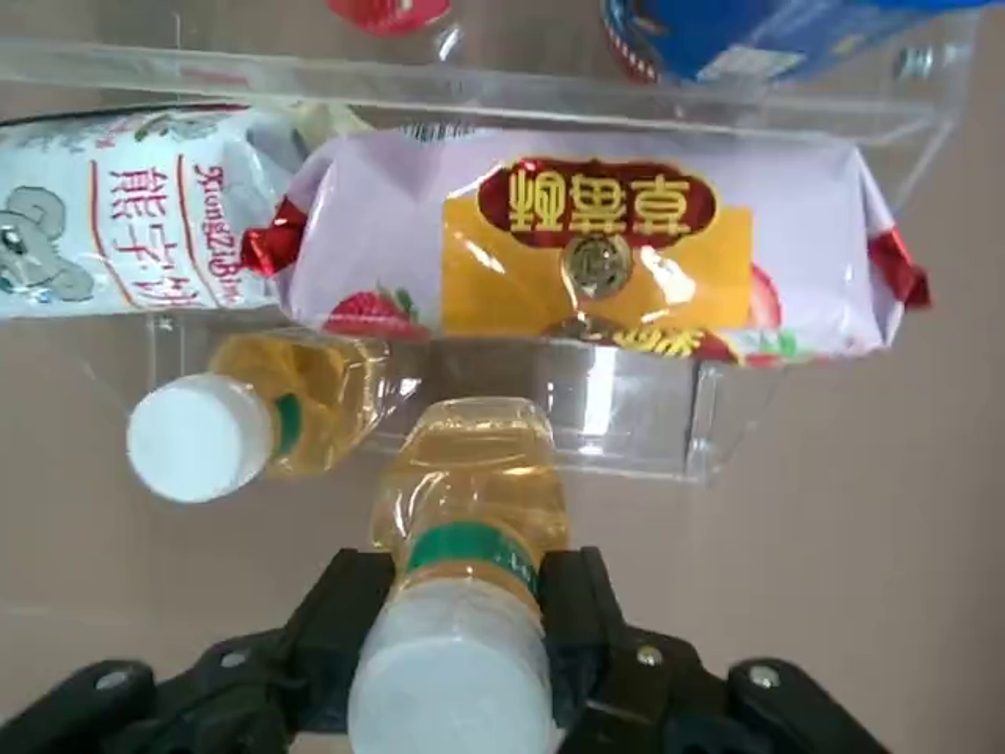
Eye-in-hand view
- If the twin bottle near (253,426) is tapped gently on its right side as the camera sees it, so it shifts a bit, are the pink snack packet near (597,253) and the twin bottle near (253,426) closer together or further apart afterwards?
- further apart
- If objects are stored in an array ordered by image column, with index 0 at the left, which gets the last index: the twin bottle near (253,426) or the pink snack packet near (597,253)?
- the pink snack packet
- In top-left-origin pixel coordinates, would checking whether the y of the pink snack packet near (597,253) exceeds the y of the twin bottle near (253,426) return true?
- no
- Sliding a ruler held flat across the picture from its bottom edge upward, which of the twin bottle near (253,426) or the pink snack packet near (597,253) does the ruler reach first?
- the twin bottle
